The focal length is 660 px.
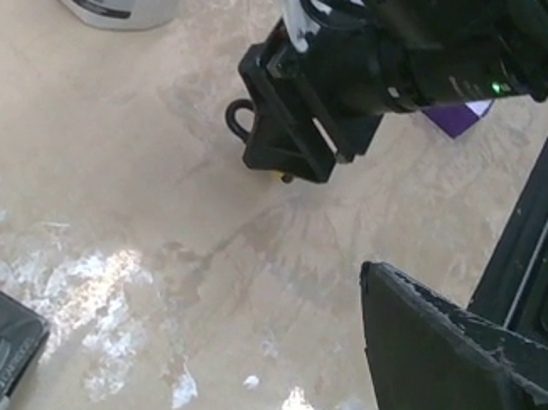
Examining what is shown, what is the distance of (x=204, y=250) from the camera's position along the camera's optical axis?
47.5 cm

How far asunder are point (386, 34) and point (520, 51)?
2.78 inches

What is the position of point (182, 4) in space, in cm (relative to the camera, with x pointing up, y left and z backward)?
(18.0, 8.1, -57.5)

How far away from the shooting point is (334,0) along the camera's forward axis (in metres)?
0.381

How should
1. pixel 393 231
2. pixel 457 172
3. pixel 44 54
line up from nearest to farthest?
pixel 44 54 → pixel 393 231 → pixel 457 172

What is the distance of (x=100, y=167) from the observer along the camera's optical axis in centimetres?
47.2

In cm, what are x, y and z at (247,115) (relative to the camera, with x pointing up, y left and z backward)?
(7.4, 2.3, -54.1)

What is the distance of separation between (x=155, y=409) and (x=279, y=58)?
0.748 ft

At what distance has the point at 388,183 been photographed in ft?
1.872

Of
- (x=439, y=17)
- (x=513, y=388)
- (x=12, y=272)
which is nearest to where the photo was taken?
(x=513, y=388)

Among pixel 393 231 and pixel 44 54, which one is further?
pixel 393 231

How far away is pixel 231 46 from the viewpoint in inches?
22.61

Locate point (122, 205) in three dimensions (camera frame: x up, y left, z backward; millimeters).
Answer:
(0, 109, -466)

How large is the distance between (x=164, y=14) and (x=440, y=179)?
28.0cm

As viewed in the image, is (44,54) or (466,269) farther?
(466,269)

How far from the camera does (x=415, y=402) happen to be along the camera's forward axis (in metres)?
0.116

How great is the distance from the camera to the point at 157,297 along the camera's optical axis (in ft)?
1.461

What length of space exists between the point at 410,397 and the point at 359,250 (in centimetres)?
41.0

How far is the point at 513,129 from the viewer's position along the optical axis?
2.177 ft

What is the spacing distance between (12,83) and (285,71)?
0.228 metres

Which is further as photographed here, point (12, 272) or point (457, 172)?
point (457, 172)

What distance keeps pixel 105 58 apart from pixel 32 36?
0.060 metres

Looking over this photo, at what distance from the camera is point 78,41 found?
0.515 m
